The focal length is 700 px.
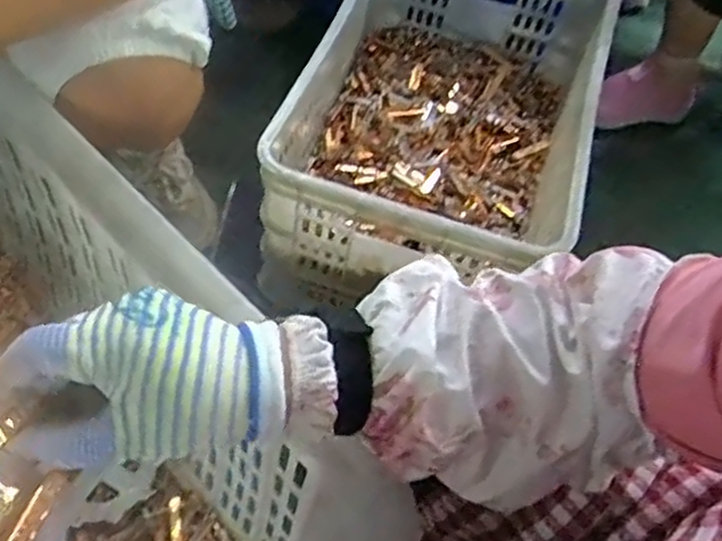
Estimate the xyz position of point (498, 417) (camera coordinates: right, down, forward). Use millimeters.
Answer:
(74, 80, 396)

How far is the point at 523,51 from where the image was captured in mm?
1048

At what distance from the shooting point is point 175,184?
3.178ft

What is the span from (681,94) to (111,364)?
42.64 inches

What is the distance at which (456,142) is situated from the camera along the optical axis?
987 mm

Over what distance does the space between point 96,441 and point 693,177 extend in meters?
1.064

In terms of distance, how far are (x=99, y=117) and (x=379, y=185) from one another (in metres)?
0.395

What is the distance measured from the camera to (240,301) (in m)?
0.530

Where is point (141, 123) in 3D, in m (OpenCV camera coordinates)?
(-0.237, -0.159, 0.737)

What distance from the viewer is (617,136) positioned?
3.742 feet

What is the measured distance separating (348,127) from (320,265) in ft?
0.752

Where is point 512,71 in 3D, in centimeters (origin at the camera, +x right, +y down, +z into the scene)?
(21.9, -29.3, 105.4)

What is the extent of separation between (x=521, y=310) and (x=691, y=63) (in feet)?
2.929

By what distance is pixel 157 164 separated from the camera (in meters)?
0.952

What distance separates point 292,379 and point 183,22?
43.6 cm

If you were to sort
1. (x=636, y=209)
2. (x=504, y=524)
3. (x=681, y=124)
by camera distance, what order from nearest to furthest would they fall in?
(x=504, y=524)
(x=681, y=124)
(x=636, y=209)

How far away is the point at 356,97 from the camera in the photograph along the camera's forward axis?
3.320 ft

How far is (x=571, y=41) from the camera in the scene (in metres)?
1.018

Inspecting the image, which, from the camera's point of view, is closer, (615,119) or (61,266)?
(61,266)

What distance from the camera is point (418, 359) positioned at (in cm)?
36.8

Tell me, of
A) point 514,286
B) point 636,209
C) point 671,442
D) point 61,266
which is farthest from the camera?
point 636,209

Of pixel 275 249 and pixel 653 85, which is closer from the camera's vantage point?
pixel 275 249

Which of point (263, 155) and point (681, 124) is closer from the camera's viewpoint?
point (263, 155)
